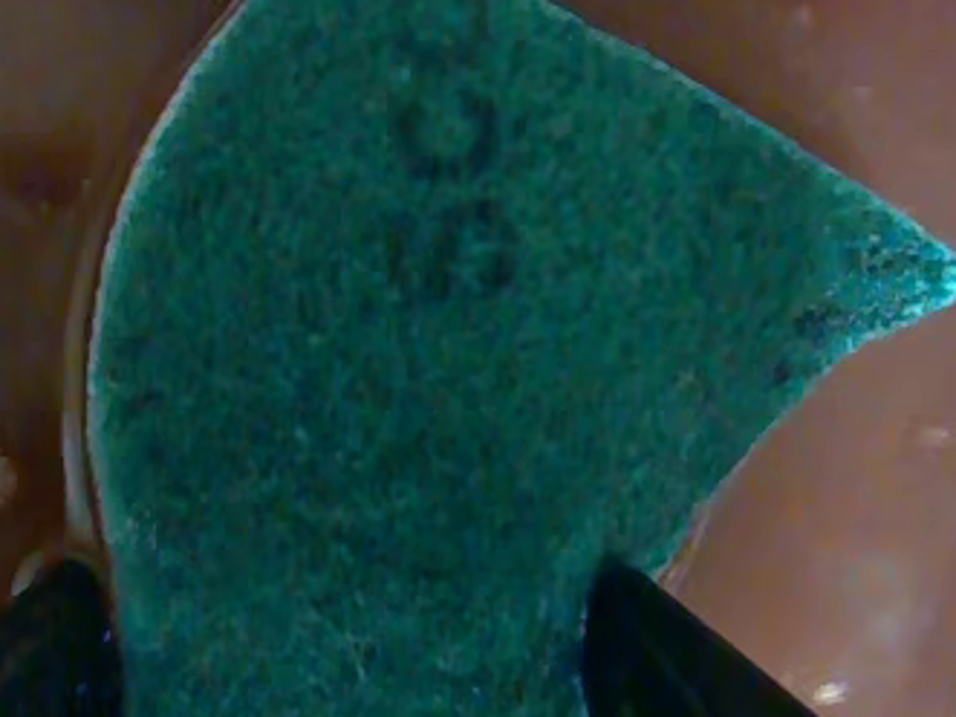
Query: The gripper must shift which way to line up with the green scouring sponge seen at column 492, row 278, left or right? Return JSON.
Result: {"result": "right"}
